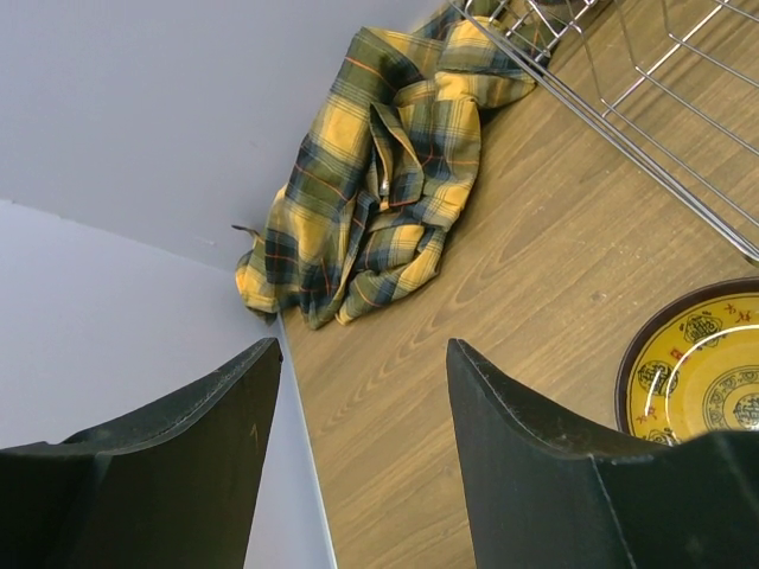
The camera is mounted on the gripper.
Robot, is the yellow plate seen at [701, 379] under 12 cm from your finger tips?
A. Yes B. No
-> B
